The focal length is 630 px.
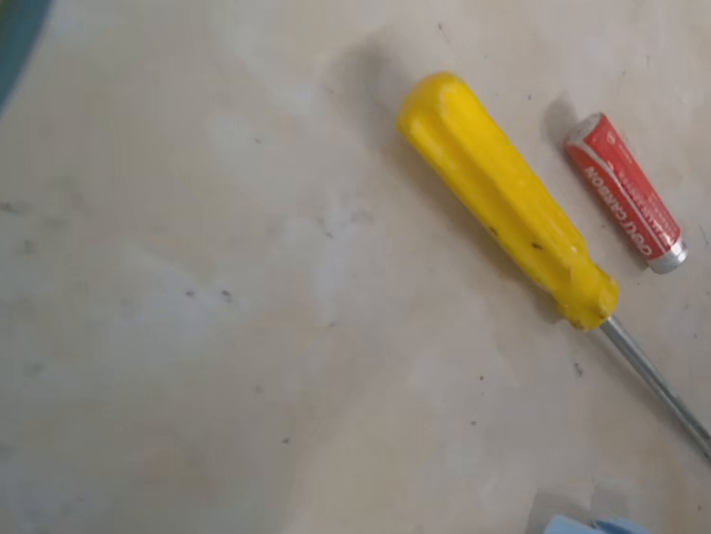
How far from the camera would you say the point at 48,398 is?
0.11 m

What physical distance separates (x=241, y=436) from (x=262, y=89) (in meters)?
0.06

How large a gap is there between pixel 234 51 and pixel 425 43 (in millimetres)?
40

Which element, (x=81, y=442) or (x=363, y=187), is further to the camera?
(x=363, y=187)

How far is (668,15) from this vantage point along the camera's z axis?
0.19 metres

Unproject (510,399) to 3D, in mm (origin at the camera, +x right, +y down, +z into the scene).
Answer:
(36, 29, 146)

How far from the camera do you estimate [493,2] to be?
15.5 centimetres

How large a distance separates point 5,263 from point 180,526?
4.3 centimetres

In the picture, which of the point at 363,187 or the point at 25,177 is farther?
the point at 363,187

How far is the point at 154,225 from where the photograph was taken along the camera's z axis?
0.386 ft

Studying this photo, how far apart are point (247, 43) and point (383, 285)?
4.6cm

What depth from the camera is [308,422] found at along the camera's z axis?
0.410ft

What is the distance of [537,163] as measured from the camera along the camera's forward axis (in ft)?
0.52

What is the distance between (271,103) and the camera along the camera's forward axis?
0.13 meters

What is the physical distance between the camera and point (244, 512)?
0.12 metres

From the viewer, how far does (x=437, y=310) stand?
13.9cm

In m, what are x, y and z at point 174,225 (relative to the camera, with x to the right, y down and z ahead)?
(-0.026, -0.006, 0.119)

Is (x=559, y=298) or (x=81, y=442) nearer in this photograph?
(x=81, y=442)

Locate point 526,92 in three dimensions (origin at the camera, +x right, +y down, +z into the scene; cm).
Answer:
(4.2, -4.1, 15.7)

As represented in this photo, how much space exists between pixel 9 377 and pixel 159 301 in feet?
0.07
